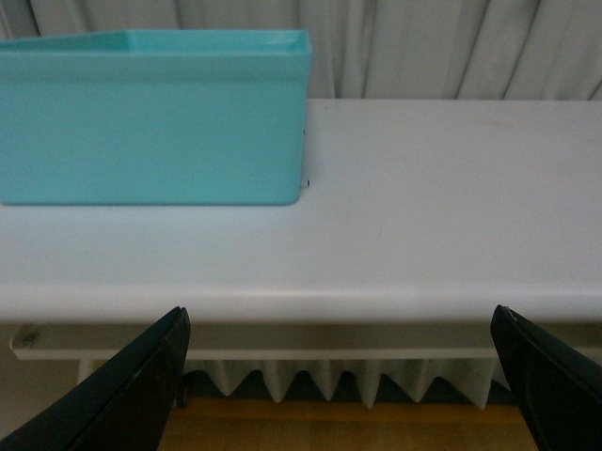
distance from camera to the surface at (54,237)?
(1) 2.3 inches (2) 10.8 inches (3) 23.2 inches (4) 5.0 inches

2

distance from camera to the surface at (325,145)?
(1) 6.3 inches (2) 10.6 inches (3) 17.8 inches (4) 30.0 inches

3

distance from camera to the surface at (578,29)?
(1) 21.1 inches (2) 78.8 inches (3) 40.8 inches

1

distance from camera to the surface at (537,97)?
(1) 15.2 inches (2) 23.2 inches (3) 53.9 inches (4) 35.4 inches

2

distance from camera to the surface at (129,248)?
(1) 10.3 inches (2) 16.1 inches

1

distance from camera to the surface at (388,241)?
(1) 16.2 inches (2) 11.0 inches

2

